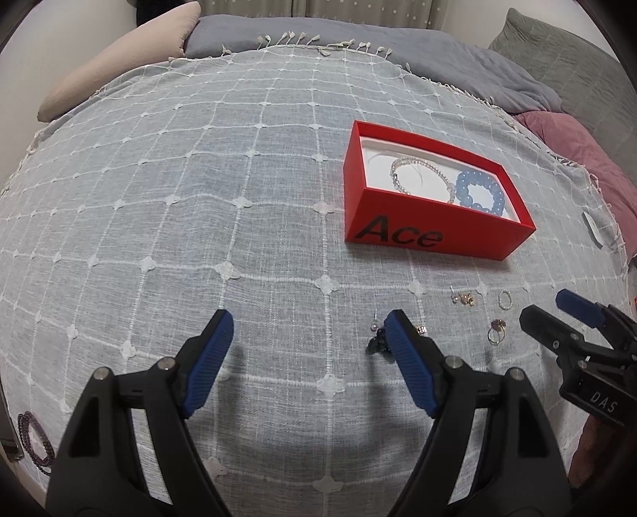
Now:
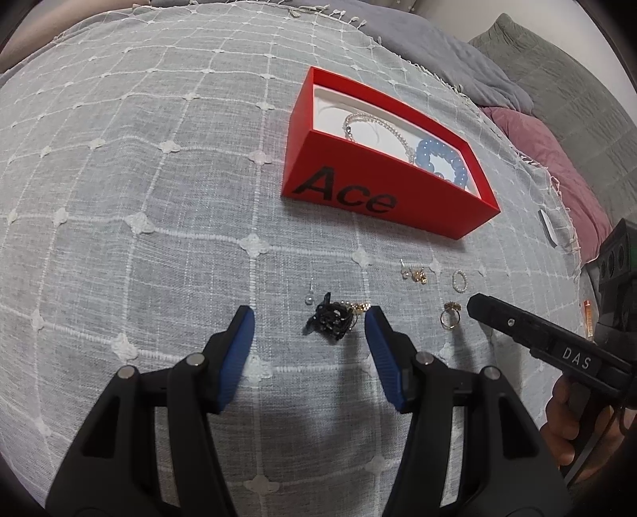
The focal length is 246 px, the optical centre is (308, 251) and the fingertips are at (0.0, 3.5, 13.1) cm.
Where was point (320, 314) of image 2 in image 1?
[379, 337]
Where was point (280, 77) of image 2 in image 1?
[327, 125]
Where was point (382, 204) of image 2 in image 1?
[430, 239]
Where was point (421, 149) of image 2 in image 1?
[459, 182]
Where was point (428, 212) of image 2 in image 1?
[471, 241]
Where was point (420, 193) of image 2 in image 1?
[462, 227]
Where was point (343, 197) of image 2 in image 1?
[397, 237]
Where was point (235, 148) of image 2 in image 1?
[300, 201]
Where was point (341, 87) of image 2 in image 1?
[385, 136]
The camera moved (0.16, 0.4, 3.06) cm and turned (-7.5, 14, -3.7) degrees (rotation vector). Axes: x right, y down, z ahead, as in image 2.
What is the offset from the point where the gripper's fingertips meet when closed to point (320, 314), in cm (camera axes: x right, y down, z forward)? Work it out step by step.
Match in image 1: (379, 337)
Lens distortion: too large to triangulate
Depth ≈ 13.2 cm
Right of the camera = (x − centre x) × depth ÷ focal length = (320 − 308) × 13.2 ÷ 246 = 0.6 cm
Down from the camera = (y − centre y) × depth ÷ focal length = (314 − 251) × 13.2 ÷ 246 = 3.4 cm
From the fingertips = (right, down, depth) − fingertips = (0.6, 3.4, 13.2) − (0.0, 3.5, 13.1) = (0.6, -0.1, 0.1) cm
Is that point where the fingertips would close? yes
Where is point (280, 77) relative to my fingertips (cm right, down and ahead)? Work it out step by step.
Match in image 1: (327, 125)
Lens distortion: too large to triangulate
Depth ≈ 23.0 cm
Right of the camera ≈ -3.1 cm
Down from the camera ≈ -20.0 cm
From the fingertips = (right, down, depth) − fingertips = (-3.1, -20.0, 23.0) − (0.0, 3.5, 13.1) = (-3.1, -23.5, 9.9) cm
Is that point where the fingertips would close? no
